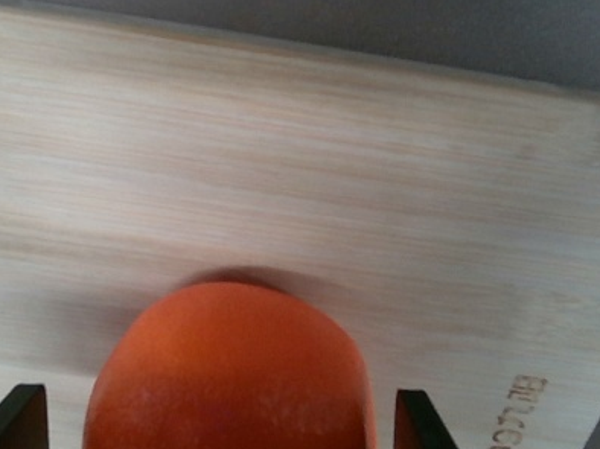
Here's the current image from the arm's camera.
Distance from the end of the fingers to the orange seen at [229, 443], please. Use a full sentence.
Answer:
Distance from the claw tips to the orange seen at [229, 443] is estimated at 4.4 cm.
